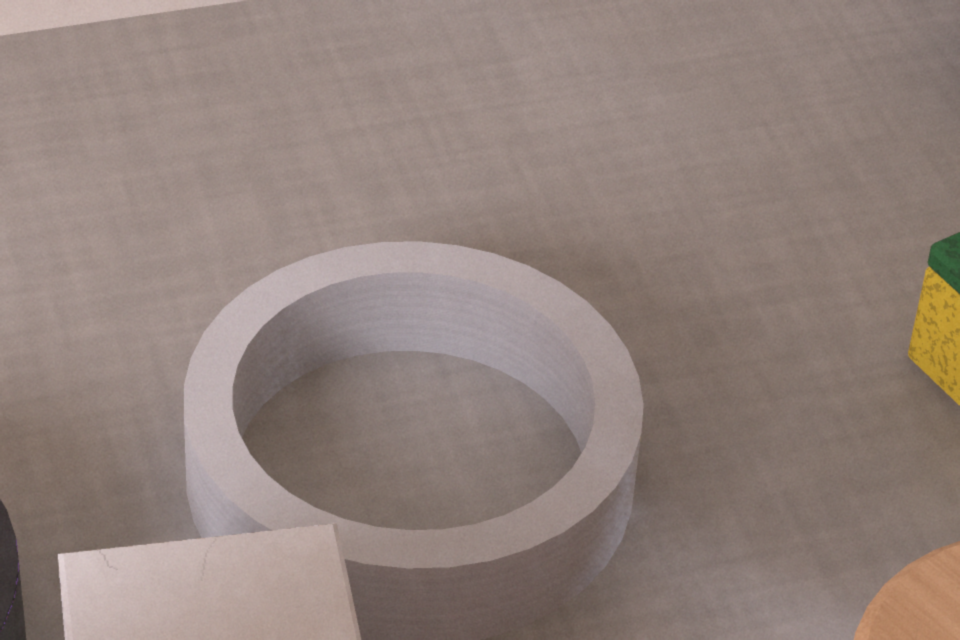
How far is pixel (512, 297) to pixel (506, 311) in m? -> Roughly 0.005 meters.
How far is pixel (420, 337) to pixel (609, 48) in m? -> Roughly 0.122 meters.
How far is pixel (605, 389) to pixel (514, 588) in m? -> Roughly 0.051 meters.
